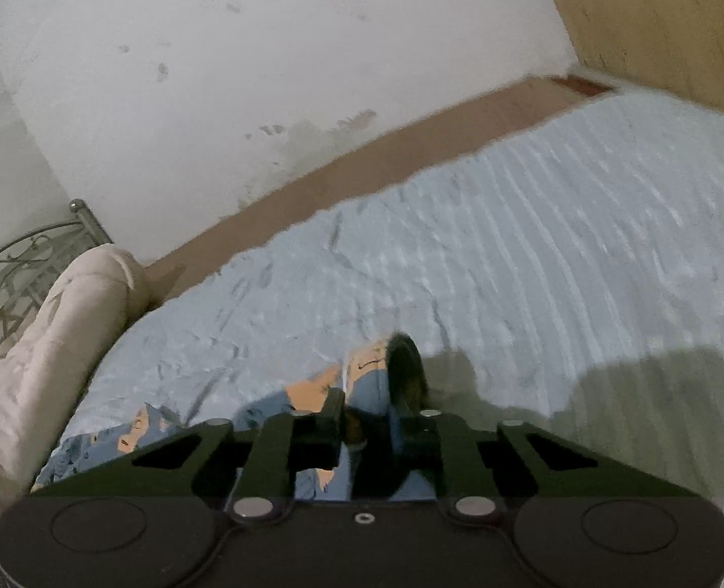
* **larger camera distance the point at <136, 123> or the point at <313, 194>:** the point at <136, 123>
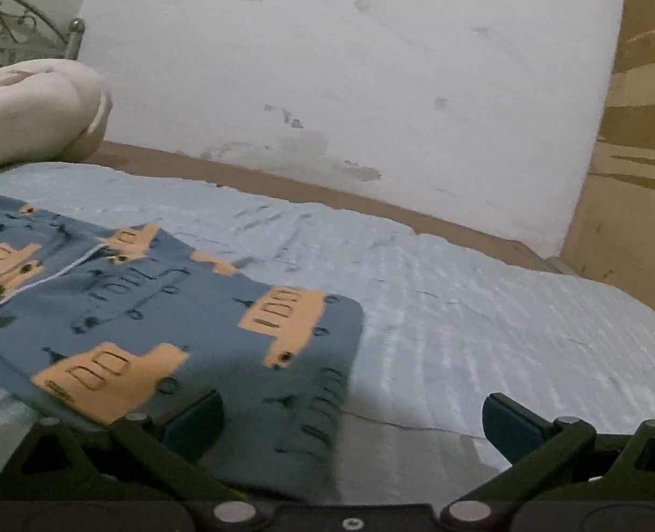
* **larger camera distance the point at <259, 299> or the point at <75, 509>:** the point at <259, 299>
